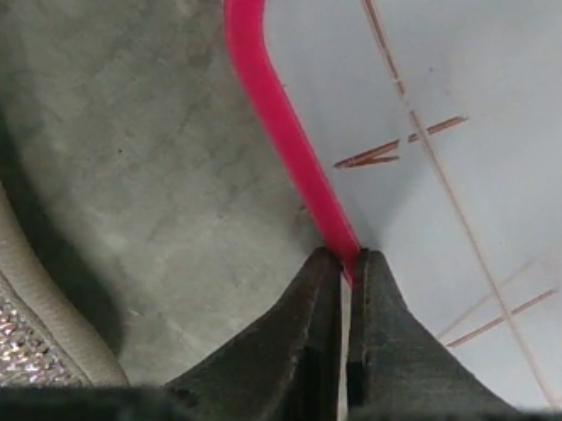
the spot at (410, 273) depth value: 6.2 inches.
spatial distance the spot at (410, 273) to the spot at (21, 328): 3.0 inches.
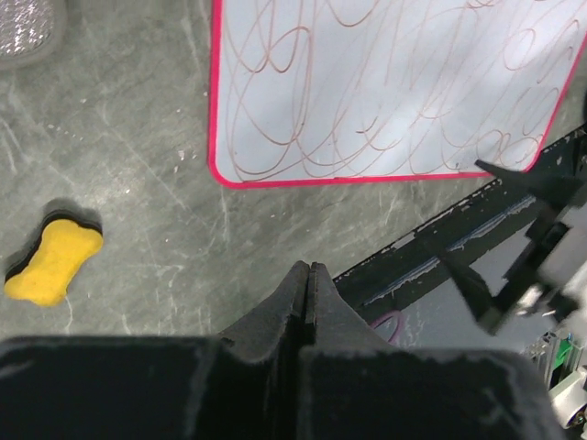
the spot at (462, 341) depth value: 25.6 inches.
spatial distance the spot at (462, 341) to the spot at (84, 237): 23.4 inches.
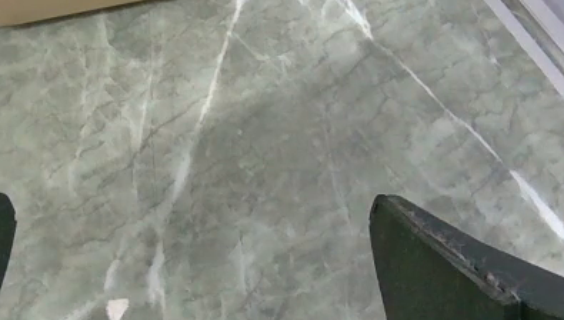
the spot at (376, 190) depth value: 9.4 inches.
spatial distance the spot at (334, 296) to the spot at (360, 143): 2.4 inches.
